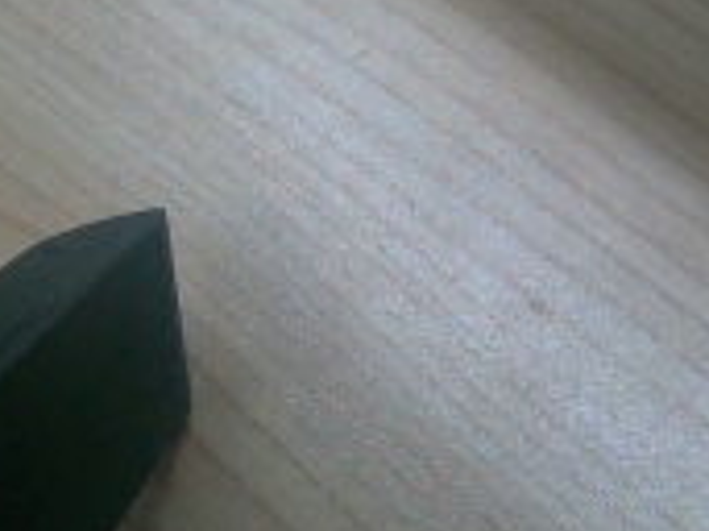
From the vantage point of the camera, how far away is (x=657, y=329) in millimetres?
94

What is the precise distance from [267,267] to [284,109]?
21 mm

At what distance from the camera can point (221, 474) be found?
9.8 cm

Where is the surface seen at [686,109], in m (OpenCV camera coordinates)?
(0.040, -0.019, 0.103)

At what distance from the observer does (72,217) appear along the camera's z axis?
113 millimetres

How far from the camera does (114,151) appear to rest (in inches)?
4.54

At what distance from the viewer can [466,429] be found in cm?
9.5

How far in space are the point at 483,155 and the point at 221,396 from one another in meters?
0.039

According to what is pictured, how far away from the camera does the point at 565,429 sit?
93 mm

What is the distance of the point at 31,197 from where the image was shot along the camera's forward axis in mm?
115

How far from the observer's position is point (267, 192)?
109mm

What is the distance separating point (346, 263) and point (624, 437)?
3.6 cm

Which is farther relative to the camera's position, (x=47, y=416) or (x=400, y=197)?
(x=400, y=197)

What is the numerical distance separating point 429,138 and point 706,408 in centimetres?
4.5

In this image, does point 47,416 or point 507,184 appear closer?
point 47,416

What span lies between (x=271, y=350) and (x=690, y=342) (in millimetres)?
45

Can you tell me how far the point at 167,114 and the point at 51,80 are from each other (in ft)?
0.054

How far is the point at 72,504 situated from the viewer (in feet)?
0.239

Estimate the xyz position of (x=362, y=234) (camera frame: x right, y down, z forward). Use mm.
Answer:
(1, -4, 105)

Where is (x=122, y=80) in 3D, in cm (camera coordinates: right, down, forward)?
(-2.9, -2.3, 11.9)
